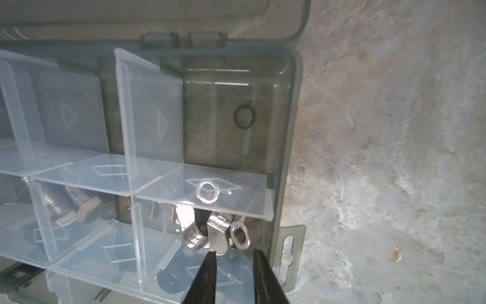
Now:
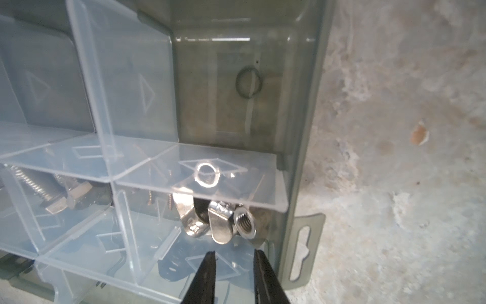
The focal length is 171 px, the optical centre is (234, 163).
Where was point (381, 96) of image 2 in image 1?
[365, 227]
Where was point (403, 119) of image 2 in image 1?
[382, 243]
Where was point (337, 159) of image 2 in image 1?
[336, 264]
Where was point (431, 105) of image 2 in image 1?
[399, 237]
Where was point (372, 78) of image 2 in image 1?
[358, 216]
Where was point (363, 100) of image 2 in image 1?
[353, 228]
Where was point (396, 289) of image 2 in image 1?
out of view
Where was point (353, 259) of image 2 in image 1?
out of view
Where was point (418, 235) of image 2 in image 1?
out of view
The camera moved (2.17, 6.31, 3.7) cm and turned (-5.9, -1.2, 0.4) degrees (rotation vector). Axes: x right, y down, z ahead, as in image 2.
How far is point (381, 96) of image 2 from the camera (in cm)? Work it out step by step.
In image 1: (365, 227)
Lens distortion: small
Corrected for the turn = (365, 227) rotated by (5.9, 1.2, -0.4) degrees = (367, 208)
Disparity in y = 208 - 96 = 112 px
Pixels from centre = 208 - 163 = 45 px
Depth = (focal length · move down - pixels from centre · move ahead) / disparity = (171 · 6.31 - 45 · 3.7) / 112 = (1079.01 - 166.5) / 112 = 912.51 / 112 = 8.1 cm
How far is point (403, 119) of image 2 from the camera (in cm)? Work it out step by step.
In image 1: (382, 243)
Lens distortion: small, but non-square pixels can throw off triangulation
Depth by eye ≈ 9.1 cm
